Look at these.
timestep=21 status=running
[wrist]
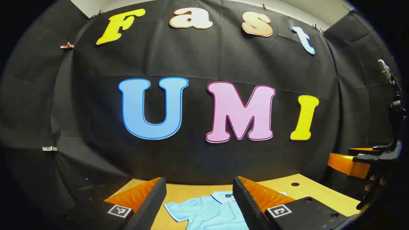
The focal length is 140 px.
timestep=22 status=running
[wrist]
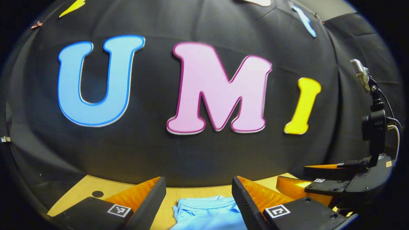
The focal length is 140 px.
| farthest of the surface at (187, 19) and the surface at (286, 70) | surface at (286, 70) |
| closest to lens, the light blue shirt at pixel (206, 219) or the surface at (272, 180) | light blue shirt at pixel (206, 219) |
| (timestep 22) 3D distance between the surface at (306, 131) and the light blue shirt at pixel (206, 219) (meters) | 0.623 |
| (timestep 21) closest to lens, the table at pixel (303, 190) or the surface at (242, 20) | table at pixel (303, 190) |
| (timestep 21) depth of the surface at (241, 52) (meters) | 0.620 |
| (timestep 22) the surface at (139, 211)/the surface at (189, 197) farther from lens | surface at (189, 197) |
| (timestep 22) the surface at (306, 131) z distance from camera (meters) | 0.552 |
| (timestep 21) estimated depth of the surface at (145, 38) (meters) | 0.572 |
